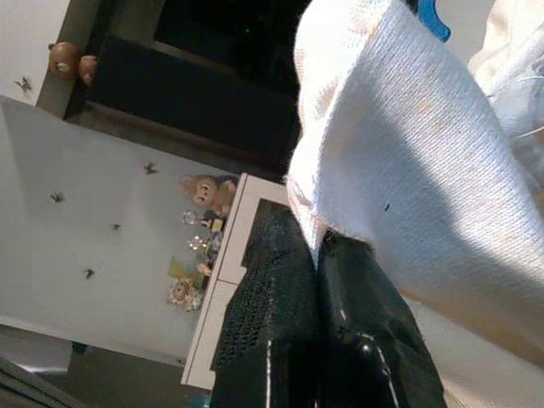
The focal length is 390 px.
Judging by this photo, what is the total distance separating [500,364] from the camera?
0.088m

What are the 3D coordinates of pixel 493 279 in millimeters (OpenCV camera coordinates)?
(49, 17, 82)

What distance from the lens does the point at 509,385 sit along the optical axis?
87 mm

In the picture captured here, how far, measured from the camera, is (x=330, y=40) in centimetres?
7.8

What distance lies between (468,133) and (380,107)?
1.9 cm

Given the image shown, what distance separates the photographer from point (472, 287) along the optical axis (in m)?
0.086

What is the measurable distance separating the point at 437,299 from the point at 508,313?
15mm

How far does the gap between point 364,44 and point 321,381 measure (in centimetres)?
6.0

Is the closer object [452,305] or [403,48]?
[403,48]

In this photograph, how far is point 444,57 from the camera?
2.84 inches

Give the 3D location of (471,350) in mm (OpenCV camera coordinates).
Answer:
(47, 35, 89)

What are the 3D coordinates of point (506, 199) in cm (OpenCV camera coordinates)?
(4.8, -0.1, 7.6)

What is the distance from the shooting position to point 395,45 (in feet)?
0.231

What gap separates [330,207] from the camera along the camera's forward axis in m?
0.075

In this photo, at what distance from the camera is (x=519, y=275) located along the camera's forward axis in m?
0.079

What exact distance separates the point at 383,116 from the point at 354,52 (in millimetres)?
14

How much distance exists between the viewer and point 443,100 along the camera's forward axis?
0.074m

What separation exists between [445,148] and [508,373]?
0.056 metres

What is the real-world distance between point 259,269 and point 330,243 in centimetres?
1.4

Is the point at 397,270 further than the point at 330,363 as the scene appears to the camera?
Yes

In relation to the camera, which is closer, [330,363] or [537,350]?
[330,363]
